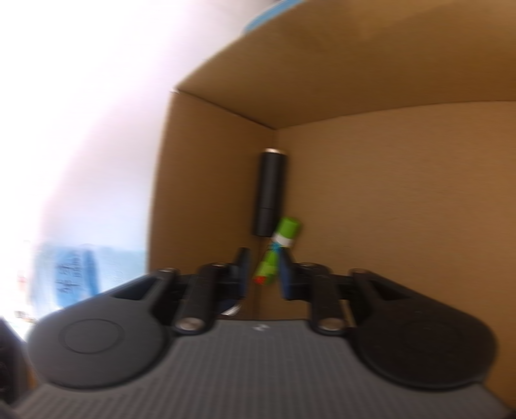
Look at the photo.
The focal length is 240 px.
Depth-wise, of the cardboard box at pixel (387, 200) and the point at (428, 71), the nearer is the point at (428, 71).
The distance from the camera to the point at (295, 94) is 16.5 cm.
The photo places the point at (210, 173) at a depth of 19.5 cm.
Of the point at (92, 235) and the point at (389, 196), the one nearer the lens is the point at (389, 196).
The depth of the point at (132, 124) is 67.1 cm.
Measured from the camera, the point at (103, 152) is 61.9 cm away.
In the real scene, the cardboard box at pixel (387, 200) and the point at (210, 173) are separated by 14.0 cm, point to point.
